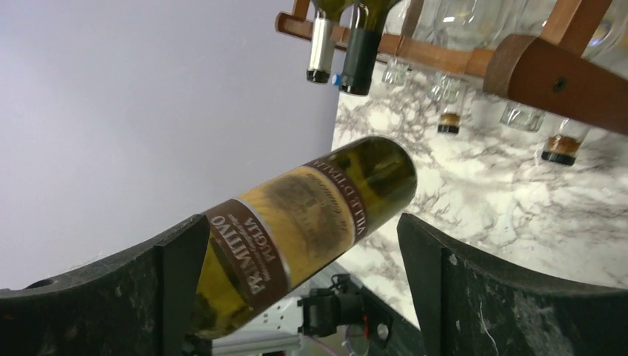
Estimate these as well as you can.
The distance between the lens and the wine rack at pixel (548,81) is 16 centimeters.
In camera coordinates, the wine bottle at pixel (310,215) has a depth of 19 centimeters.
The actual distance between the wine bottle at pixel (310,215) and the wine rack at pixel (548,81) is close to 14 centimeters.
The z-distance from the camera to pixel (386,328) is 60 centimeters.
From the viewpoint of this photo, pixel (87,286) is 7 centimeters away.
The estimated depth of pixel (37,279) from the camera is 68 centimeters.
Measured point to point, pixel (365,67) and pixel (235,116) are 56 centimeters apart.
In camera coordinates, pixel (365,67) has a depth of 29 centimeters.
